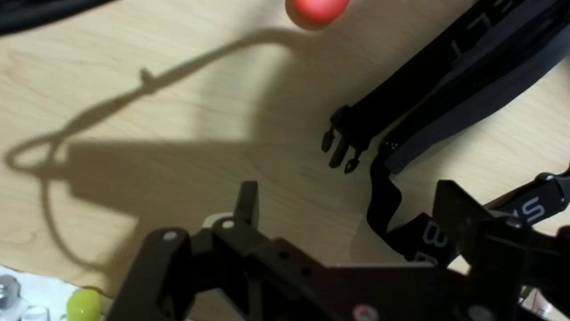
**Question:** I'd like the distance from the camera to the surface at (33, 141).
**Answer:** 0.222 m.

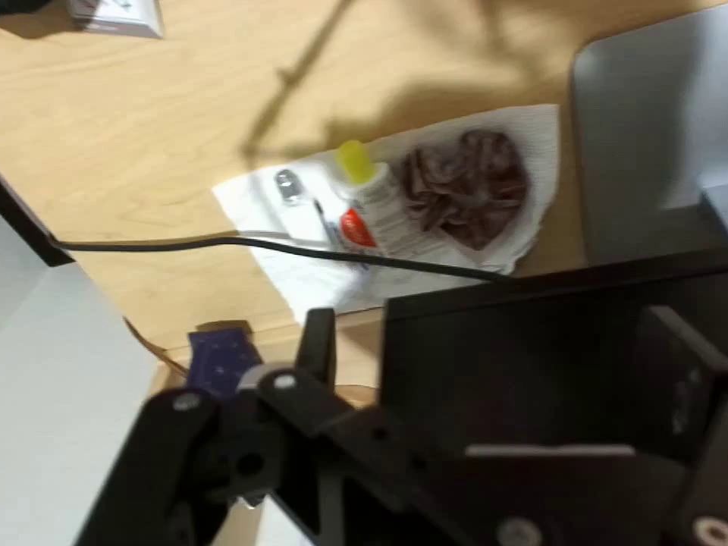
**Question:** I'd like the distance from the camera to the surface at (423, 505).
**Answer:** 0.076 m.

